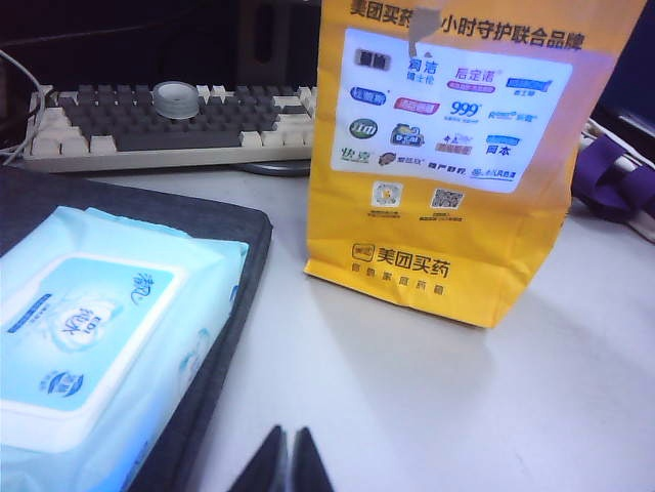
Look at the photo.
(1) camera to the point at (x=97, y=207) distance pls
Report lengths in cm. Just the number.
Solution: 36.9
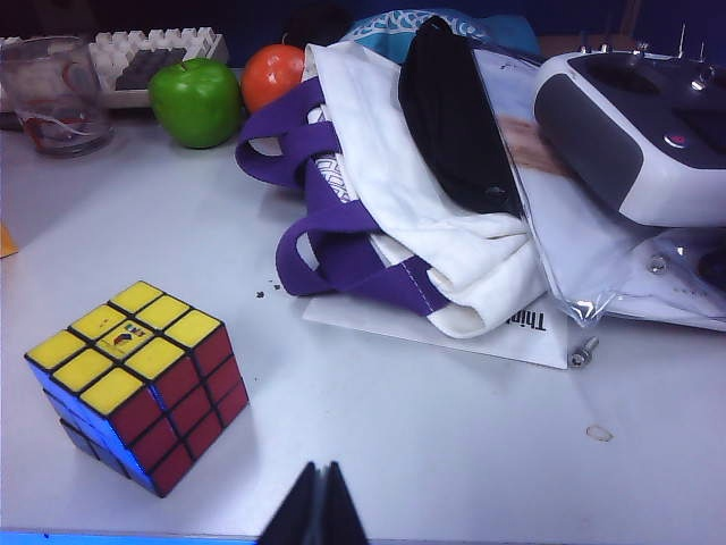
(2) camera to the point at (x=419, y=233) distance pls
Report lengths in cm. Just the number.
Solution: 28.4
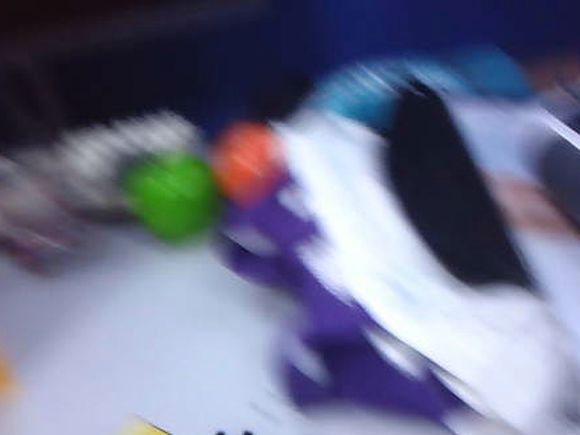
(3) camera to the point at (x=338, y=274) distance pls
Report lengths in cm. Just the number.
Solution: 35.2
